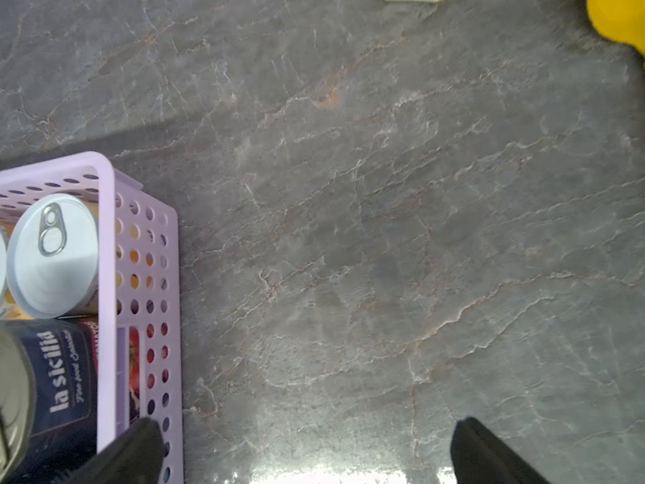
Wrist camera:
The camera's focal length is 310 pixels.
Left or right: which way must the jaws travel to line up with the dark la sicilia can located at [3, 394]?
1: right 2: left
2
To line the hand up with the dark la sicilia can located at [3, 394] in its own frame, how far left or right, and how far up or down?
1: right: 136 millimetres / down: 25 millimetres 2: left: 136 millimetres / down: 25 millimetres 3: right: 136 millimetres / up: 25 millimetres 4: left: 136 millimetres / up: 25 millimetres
2
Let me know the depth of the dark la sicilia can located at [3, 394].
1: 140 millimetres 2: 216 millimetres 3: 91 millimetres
1
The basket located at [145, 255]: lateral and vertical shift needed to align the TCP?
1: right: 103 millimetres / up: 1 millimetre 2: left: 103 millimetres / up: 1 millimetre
2
